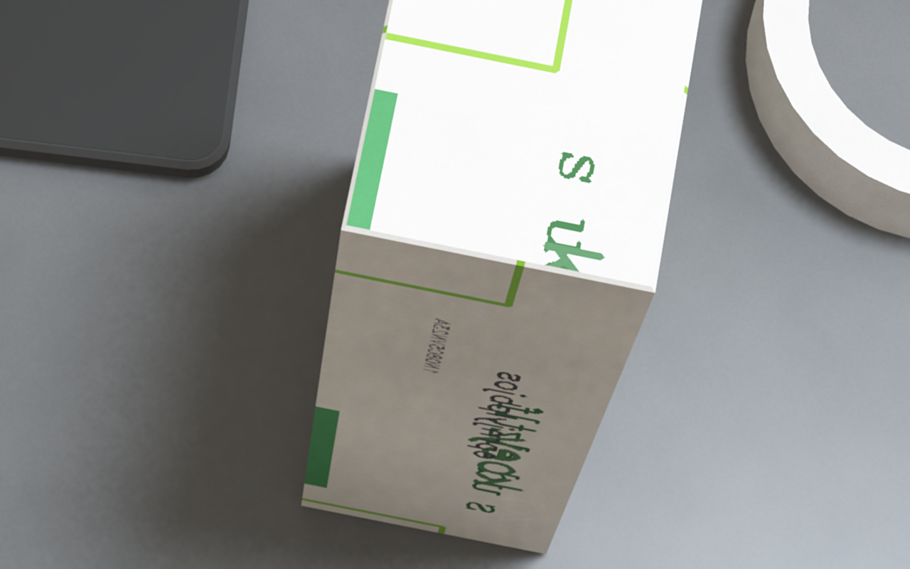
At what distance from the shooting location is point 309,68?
2.429 feet

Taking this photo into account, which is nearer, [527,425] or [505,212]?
[505,212]

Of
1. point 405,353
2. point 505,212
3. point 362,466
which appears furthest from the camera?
point 362,466

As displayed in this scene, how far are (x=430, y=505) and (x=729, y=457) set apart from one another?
0.265 ft

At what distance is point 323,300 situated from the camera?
716 mm

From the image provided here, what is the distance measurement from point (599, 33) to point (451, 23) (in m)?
0.029

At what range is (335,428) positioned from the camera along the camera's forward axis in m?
0.641

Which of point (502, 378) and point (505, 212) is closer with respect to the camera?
point (505, 212)

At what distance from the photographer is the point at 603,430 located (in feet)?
2.330

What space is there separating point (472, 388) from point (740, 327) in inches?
5.43

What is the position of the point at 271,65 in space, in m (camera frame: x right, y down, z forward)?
(-0.047, -0.056, 0.740)

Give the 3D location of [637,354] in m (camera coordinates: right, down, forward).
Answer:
(0.045, 0.017, 0.719)

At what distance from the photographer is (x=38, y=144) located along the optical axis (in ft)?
2.351

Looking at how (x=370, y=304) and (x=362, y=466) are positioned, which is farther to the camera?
(x=362, y=466)

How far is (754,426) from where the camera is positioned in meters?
0.714

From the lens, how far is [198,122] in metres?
0.723

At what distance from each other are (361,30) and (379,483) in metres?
0.135

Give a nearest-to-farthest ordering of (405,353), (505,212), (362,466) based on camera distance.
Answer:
(505,212) → (405,353) → (362,466)

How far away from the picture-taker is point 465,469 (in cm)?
65.1

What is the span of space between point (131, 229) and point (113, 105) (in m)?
0.032

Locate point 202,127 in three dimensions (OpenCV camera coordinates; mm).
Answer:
(-63, -39, 722)

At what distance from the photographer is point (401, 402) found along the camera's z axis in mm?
619

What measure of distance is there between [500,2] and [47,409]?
0.634 ft
